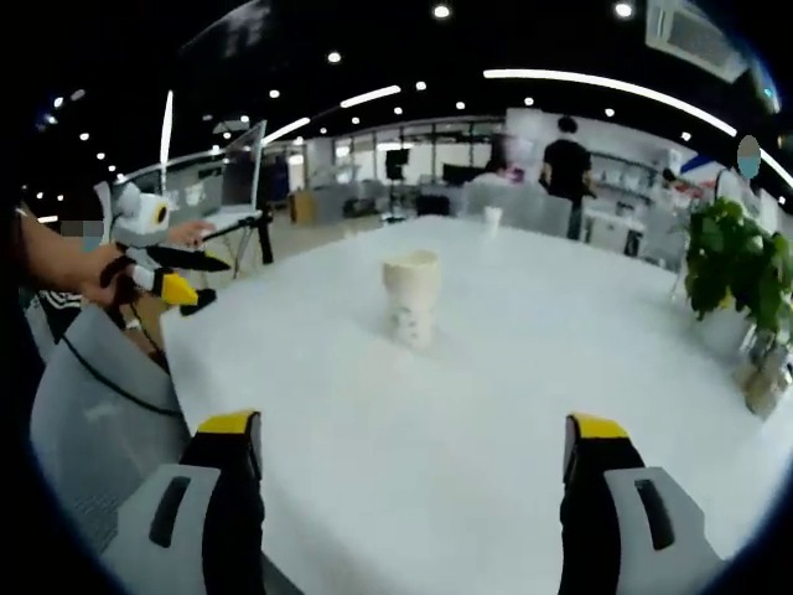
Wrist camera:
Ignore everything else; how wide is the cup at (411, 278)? about 58 millimeters
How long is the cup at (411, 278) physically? about 119 millimeters
